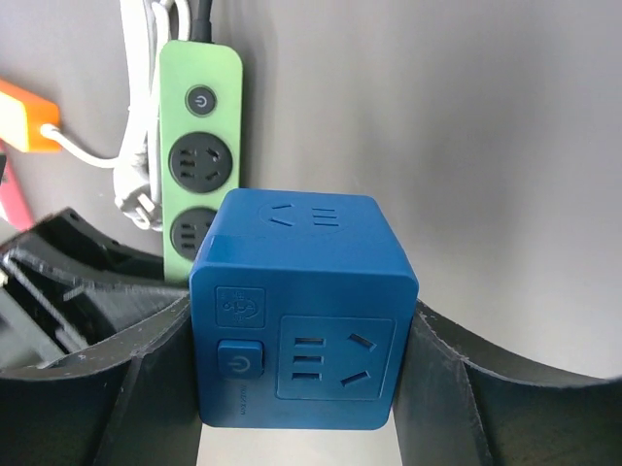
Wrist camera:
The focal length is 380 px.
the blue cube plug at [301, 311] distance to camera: 96mm.
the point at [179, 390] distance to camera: 94mm.
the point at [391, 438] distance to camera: 235mm.
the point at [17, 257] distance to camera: 195mm.
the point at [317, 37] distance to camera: 208mm.
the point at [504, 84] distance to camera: 163mm.
